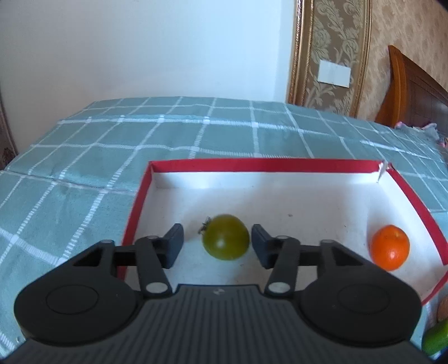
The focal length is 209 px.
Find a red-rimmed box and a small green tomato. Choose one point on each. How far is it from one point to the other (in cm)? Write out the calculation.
Red-rimmed box: pixel (266, 163), depth: about 22.0 cm
Small green tomato: pixel (226, 237), depth: about 13.4 cm
Difference in the image plane: about 7.2 cm
Depth difference = 22.0 - 13.4 = 8.6 cm
Straight-line distance = sqrt(difference in the image plane^2 + depth difference^2) = sqrt(7.2^2 + 8.6^2) = 11.2 cm
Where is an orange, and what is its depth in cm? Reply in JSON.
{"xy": [389, 248], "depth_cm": 12.9}
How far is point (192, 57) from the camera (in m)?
0.641
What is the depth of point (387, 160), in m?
0.311
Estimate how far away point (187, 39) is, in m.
0.599
